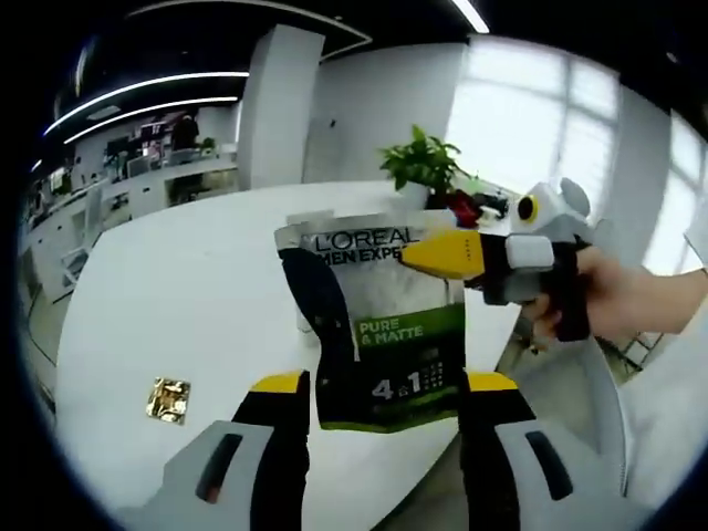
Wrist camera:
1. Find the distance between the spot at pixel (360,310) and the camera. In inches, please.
4.8 in.
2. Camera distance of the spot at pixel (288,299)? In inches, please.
15.1 in.
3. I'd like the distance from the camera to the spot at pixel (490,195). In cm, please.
138.6 cm.
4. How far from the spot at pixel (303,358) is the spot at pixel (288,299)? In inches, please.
5.2 in.
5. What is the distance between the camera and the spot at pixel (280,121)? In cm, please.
211.0 cm.
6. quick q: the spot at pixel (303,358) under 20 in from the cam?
Yes.
